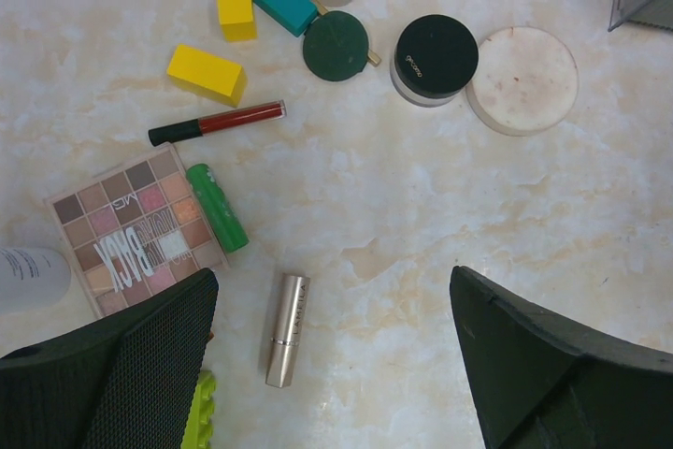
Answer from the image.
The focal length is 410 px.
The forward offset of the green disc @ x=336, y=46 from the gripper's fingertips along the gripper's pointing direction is 0.23 m.
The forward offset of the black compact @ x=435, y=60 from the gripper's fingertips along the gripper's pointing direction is 0.20 m.
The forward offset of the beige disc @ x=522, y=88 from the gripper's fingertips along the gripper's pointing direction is 0.20 m.
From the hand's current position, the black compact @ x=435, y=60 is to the right.
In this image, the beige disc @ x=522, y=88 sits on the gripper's right.
